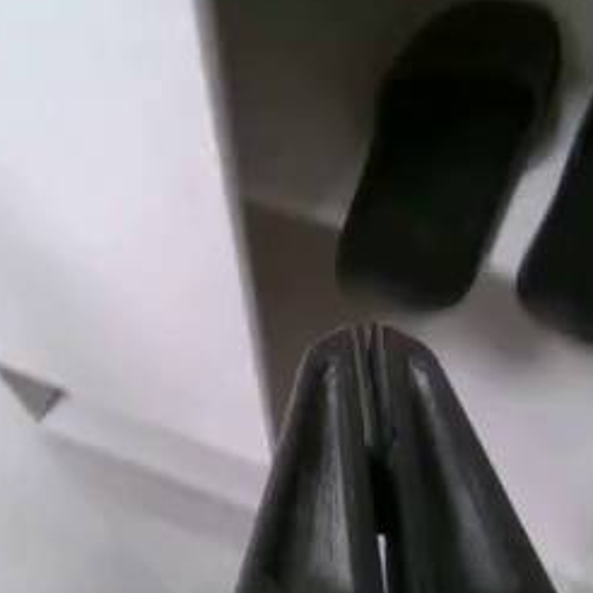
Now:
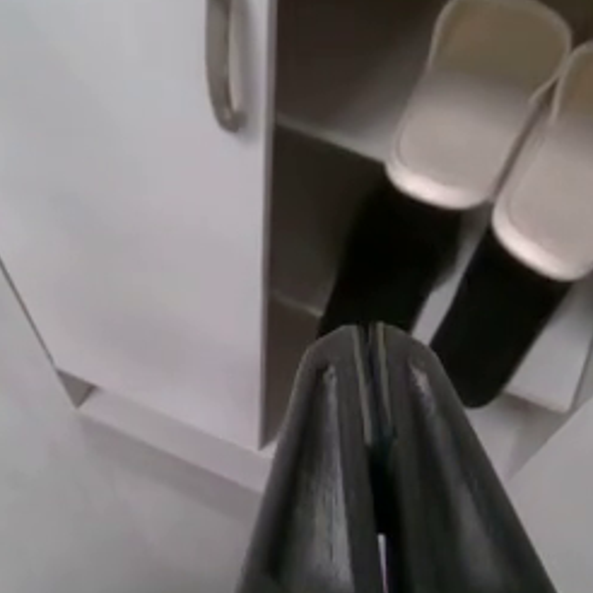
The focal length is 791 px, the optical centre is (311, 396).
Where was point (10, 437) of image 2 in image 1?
out of view
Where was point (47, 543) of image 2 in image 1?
out of view
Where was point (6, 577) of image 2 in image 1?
out of view
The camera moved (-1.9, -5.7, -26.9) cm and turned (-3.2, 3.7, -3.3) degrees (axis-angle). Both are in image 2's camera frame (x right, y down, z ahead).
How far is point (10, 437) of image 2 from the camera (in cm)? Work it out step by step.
Match in image 1: out of view, so can't triangulate
Estimated depth ≈ 104.5 cm
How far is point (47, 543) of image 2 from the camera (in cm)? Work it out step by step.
Match in image 1: out of view, so can't triangulate
Estimated depth ≈ 99.0 cm
